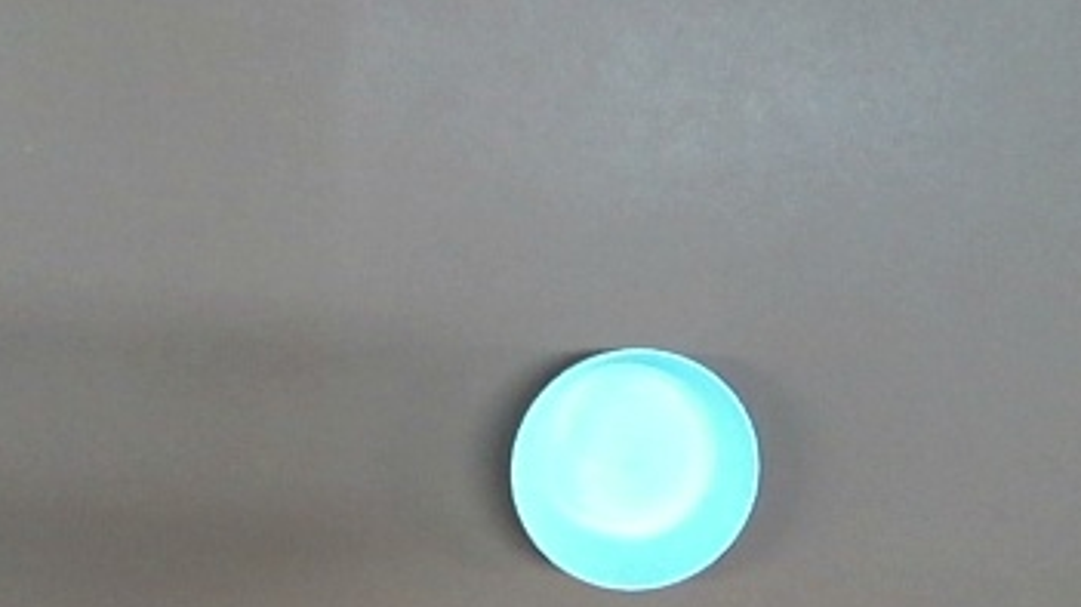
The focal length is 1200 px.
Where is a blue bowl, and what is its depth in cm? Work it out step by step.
Location: (635, 463)
Edge pixels: (512, 469), (759, 469)
Span in pixels = 759 - 512 = 247 px
True span: about 12.1 cm
Distance = focal length * true span / span in pixels = 1200 * 12.1 / 247 = 58.8 cm
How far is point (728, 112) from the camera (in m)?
0.573
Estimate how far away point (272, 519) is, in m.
0.620
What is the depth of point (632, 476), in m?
0.609
